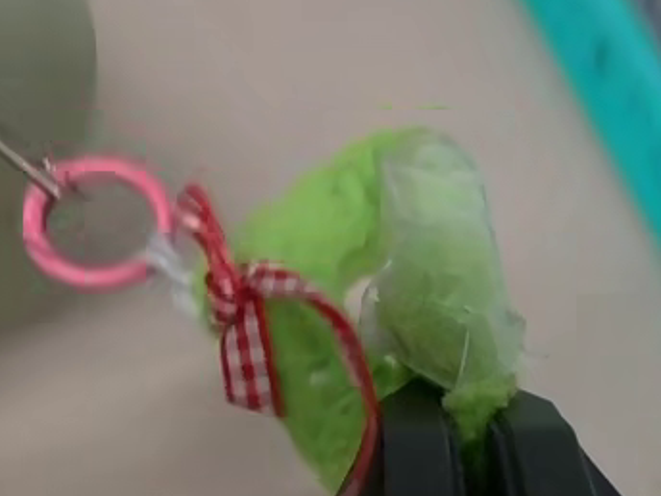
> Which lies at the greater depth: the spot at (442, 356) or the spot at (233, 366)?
the spot at (233, 366)
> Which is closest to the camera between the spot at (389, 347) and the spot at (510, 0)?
the spot at (389, 347)
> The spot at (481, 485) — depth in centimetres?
7.7 cm
